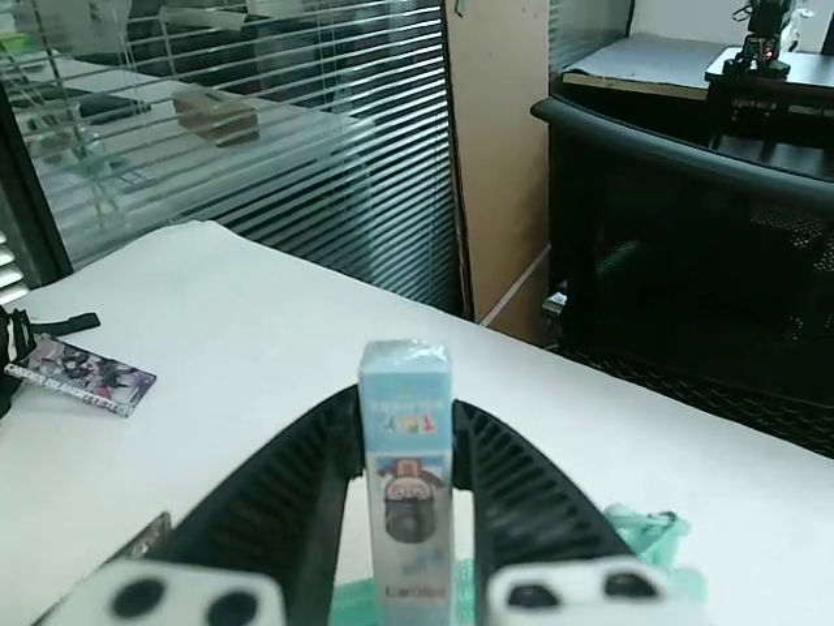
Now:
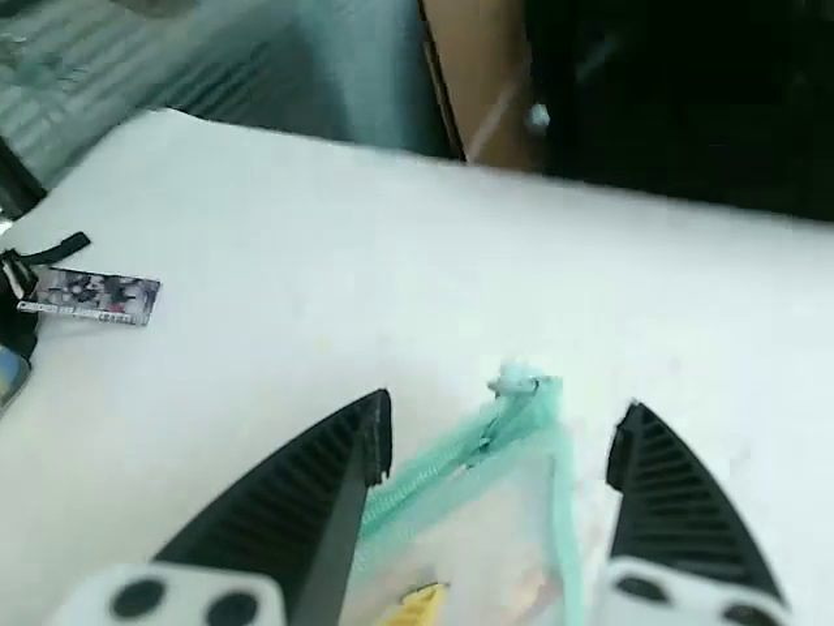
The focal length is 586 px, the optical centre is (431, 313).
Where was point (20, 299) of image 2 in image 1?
[10, 361]
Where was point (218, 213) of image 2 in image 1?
[232, 320]
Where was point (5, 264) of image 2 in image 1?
[11, 323]
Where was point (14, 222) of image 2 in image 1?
[30, 291]
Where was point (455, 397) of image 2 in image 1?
hidden
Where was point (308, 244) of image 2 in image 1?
[314, 364]
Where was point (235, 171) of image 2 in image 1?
[258, 286]
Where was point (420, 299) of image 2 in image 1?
hidden
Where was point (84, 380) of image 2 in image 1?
[45, 460]
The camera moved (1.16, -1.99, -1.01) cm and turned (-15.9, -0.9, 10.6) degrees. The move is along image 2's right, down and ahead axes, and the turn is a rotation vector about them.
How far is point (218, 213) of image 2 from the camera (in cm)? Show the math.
In image 1: (232, 320)
Lens distortion: small
Corrected for the turn = (232, 320) rotated by (15.9, 0.9, -10.6) degrees = (226, 192)
Parallax in y = 192 − 213 = -21 px
Pixels from centre = 192 − 313 = -121 px
Depth = (focal length × move down − pixels from centre × move ahead) ÷ parallax = (586 × (-1.99) − (-121) × (-1.01)) ÷ (-21) = (-1166.14 − 122.21) ÷ (-21) = -1288.35 ÷ (-21) = 61.3 cm
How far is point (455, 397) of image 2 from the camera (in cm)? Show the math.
In image 1: hidden, so can't triangulate
Estimated depth ≈ 41.8 cm
